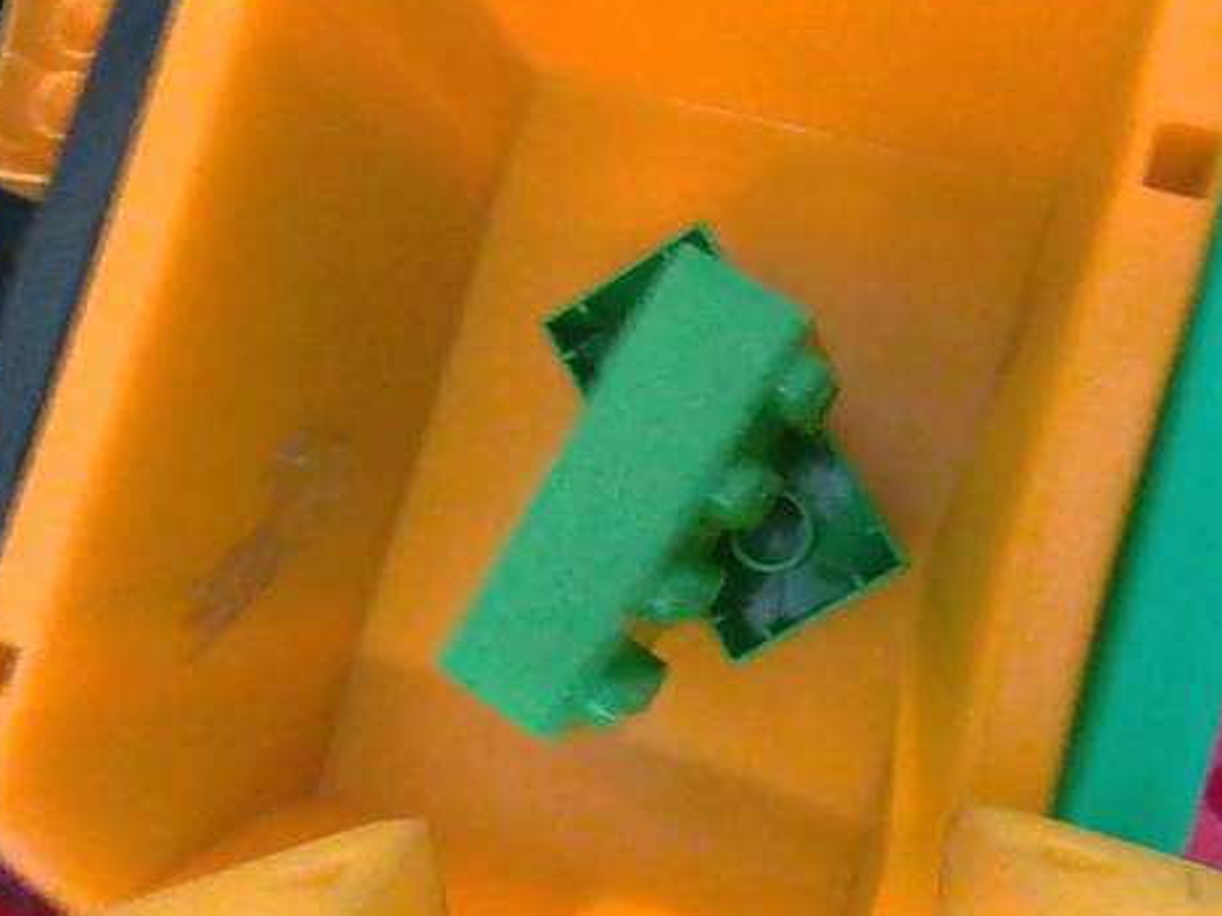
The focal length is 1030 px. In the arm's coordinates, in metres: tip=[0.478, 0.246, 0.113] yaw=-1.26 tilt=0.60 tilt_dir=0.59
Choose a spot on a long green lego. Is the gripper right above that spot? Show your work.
Long green lego: at (640, 473)
Spot straight below the gripper: (786, 742)
Gap right in the image ≈ -0.011 m
Gap up in the image ≈ 0.040 m
Image right, in the arm's axes = (cos(yaw), sin(yaw)) = (cos(-1.26), sin(-1.26)) = (0.306, -0.952)
Image up, in the arm's axes = (-sin(yaw), cos(yaw)) = (0.952, 0.306)
Move = gap right × image right + gap up × image up = -0.011 × (0.306, -0.952) + 0.040 × (0.952, 0.306) = (0.035, 0.023) m
Goal = tip + move = (0.478, 0.246) + (0.035, 0.023) = (0.513, 0.269) m
Distance to move = √(0.035² + 0.023²) = 0.042 m
Lined up (within 0.02 m)? 0.042 ≥ 0.02, so no
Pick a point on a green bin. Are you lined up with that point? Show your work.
Green bin: at (1207, 553)
Spot straight below the gripper: (786, 742)
Gap right in the image ≈ 0.047 m
Gap up in the image ≈ 0.027 m
Image right, in the arm's axes = (cos(yaw), sin(yaw)) = (cos(-1.26), sin(-1.26)) = (0.306, -0.952)
Image up, in the arm's axes = (-sin(yaw), cos(yaw)) = (0.952, 0.306)
Move = gap right × image right + gap up × image up = 0.047 × (0.306, -0.952) + 0.027 × (0.952, 0.306) = (0.040, -0.036) m
Goal = tip + move = (0.478, 0.246) + (0.040, -0.036) = (0.518, 0.210) m
Distance to move = √(0.040² + (-0.036)²) = 0.054 m
Lined up (within 0.02 m)? 0.054 ≥ 0.02, so no
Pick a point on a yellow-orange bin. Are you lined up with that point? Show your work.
Yellow-orange bin: at (310, 236)
Spot straight below the gripper: (786, 742)
Gap right in the image ≈ -0.058 m
Gap up in the image ≈ 0.077 m
Image right, in the arm's axes = (cos(yaw), sin(yaw)) = (cos(-1.26), sin(-1.26)) = (0.306, -0.952)
Image up, in the arm's axes = (-sin(yaw), cos(yaw)) = (0.952, 0.306)
Move = gap right × image right + gap up × image up = -0.058 × (0.306, -0.952) + 0.077 × (0.952, 0.306) = (0.056, 0.079) m
Goal = tip + move = (0.478, 0.246) + (0.056, 0.079) = (0.534, 0.325) m
Distance to move = √(0.056² + 0.079²) = 0.097 m
Lined up (within 0.02 m)? 0.097 ≥ 0.02, so no
